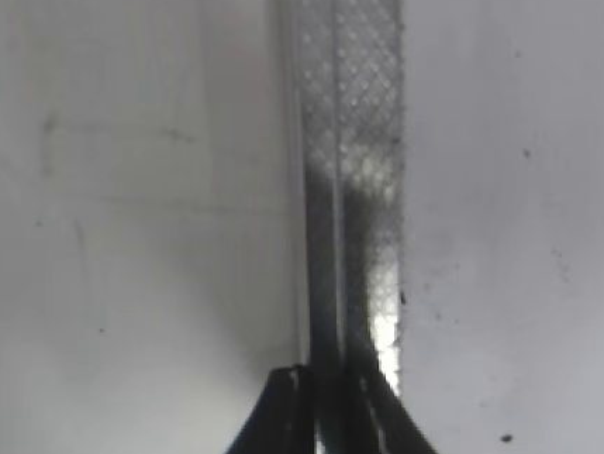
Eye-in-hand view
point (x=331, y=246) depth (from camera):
12 centimetres
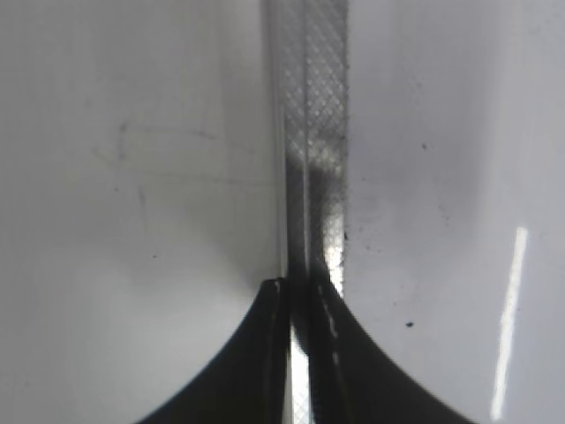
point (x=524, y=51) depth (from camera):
12 centimetres
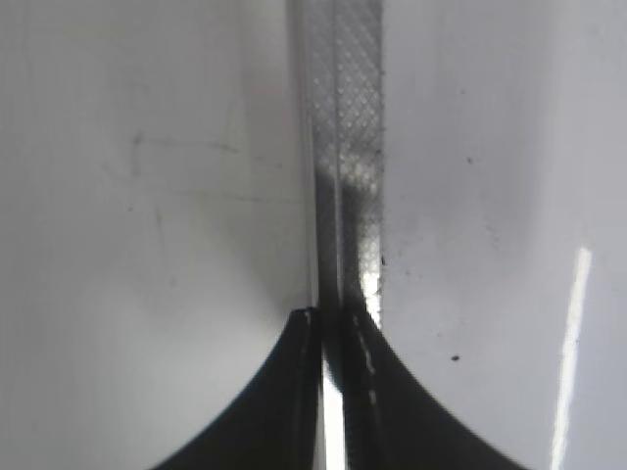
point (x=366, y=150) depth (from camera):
11 centimetres
